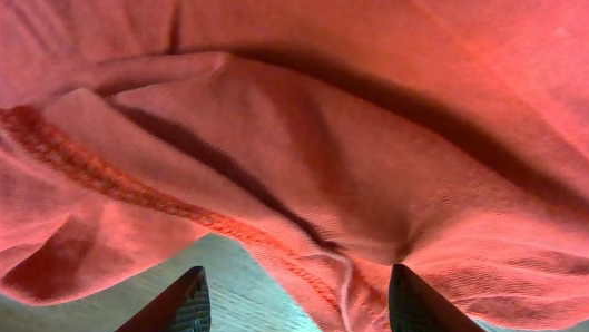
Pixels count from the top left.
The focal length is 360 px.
Which lies at a shorter distance from the camera: the spot at pixel 542,181 or the spot at pixel 195,95?
A) the spot at pixel 195,95
B) the spot at pixel 542,181
-> A) the spot at pixel 195,95
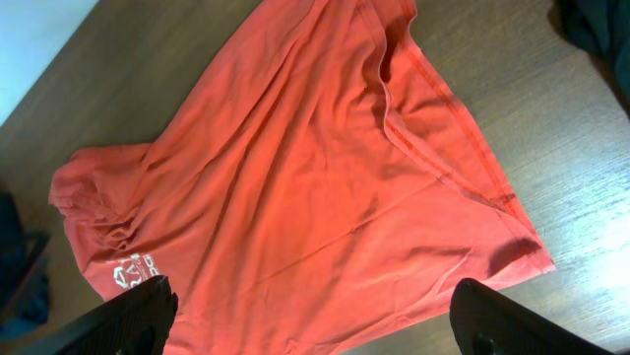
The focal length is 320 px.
Which lies at a shorter distance from the camera: the spot at pixel 220,208 or the spot at pixel 70,319?
A) the spot at pixel 220,208
B) the spot at pixel 70,319
-> A) the spot at pixel 220,208
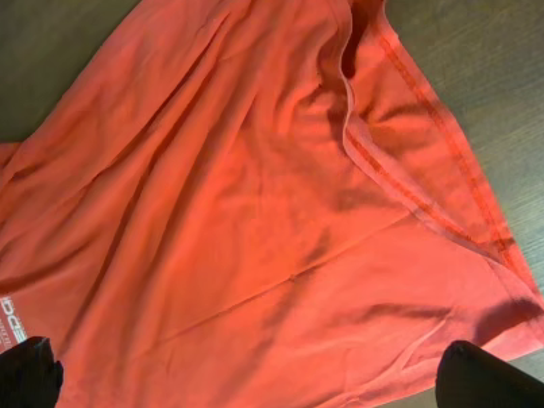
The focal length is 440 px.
Which lies at a shorter distance from the camera: the spot at pixel 412,42 or the spot at pixel 73,156?
A) the spot at pixel 73,156
B) the spot at pixel 412,42
-> B) the spot at pixel 412,42
